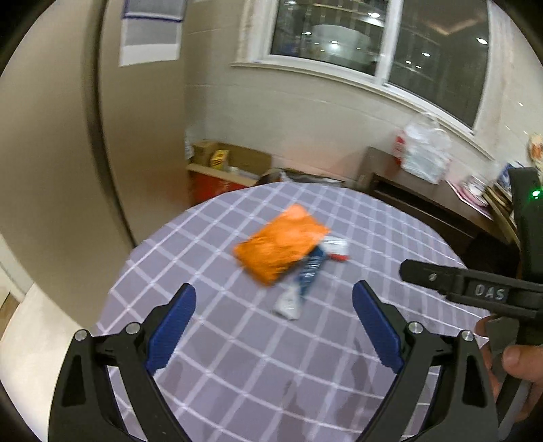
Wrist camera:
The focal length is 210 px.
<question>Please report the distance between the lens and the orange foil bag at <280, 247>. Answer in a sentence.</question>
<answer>The depth is 8.7 in.</answer>
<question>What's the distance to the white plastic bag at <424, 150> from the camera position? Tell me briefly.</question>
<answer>Approximately 26.7 in.</answer>
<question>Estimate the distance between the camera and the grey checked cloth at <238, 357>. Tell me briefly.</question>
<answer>Estimated at 5.9 in.</answer>
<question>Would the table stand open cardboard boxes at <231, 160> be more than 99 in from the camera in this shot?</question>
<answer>no</answer>
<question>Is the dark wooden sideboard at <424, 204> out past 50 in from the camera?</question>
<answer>no</answer>
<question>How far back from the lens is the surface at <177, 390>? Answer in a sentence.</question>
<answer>It's about 4.5 in away.</answer>
